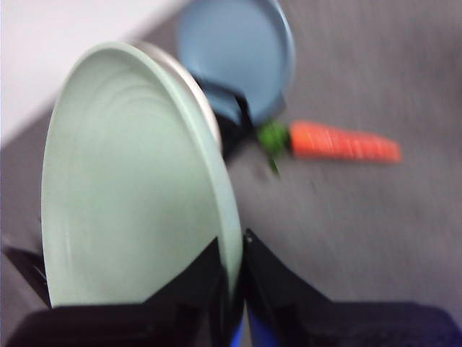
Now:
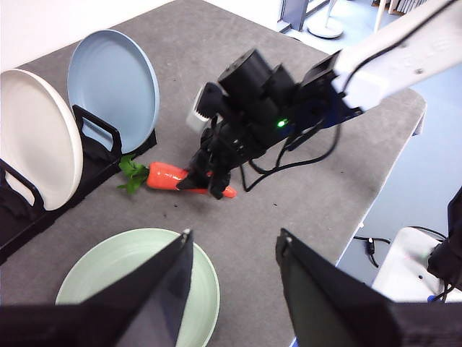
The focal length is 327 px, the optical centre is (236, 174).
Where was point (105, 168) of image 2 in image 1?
[238, 141]
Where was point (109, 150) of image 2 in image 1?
[235, 118]
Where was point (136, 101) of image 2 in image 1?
[263, 54]
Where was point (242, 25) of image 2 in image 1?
out of view
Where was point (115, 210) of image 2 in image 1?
[258, 190]
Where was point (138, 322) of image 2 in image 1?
on the gripper
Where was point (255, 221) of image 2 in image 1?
[442, 190]
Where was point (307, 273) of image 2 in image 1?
on the gripper
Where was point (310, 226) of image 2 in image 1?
out of view
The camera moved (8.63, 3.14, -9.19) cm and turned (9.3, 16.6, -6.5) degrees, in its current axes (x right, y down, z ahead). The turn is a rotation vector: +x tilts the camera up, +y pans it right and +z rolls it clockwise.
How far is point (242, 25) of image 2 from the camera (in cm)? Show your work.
Same point in image 1: out of view, so can't triangulate
Estimated depth ≈ 95.8 cm
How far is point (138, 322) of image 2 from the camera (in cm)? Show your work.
Same point in image 1: it moves with the camera, so can't triangulate
Estimated depth ≈ 7.6 cm
